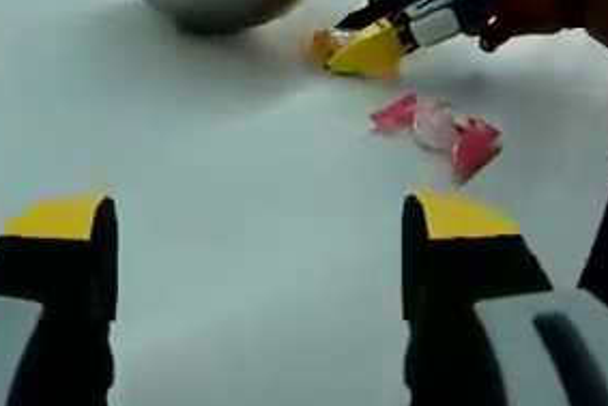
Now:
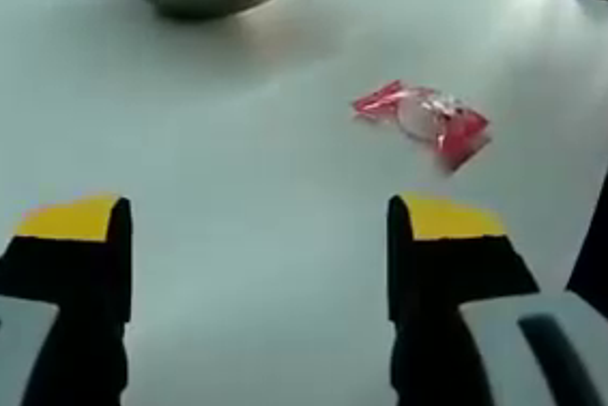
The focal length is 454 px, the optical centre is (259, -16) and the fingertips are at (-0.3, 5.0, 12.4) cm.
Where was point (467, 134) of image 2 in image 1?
[480, 144]
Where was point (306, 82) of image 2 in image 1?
[320, 96]
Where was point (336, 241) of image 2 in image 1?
[351, 250]
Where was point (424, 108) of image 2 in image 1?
[438, 119]
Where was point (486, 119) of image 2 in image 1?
[498, 130]
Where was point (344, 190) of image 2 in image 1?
[356, 203]
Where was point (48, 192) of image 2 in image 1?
[43, 196]
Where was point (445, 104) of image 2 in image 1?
[459, 115]
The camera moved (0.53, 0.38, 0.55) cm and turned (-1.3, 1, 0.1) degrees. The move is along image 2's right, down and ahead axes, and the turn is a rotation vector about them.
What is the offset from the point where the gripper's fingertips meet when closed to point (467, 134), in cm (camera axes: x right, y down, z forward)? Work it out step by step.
Same point in image 1: (480, 144)
Lens distortion: too large to triangulate
Depth by eye: about 22.5 cm
Right of the camera: about 11.6 cm
Down from the camera: about 8.4 cm
From the fingertips = (right, down, depth) - fingertips = (11.6, 8.4, 22.5) - (-0.3, 5.0, 12.4) = (11.9, 3.4, 10.1) cm
Between the fingers? no
